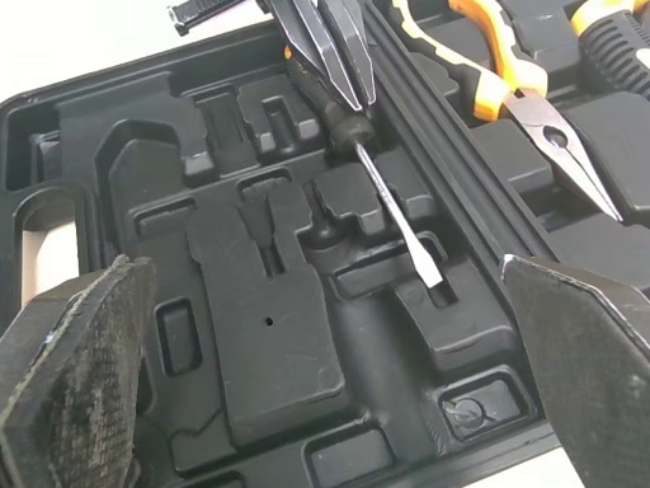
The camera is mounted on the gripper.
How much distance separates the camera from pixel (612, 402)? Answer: That's 2.8 in.
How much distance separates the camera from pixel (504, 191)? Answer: That's 7.5 in.
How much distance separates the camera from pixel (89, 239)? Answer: That's 7.7 in.
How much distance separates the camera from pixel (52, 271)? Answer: That's 8.2 in.
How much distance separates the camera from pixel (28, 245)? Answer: That's 8.1 in.
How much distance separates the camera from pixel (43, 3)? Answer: That's 13.2 in.
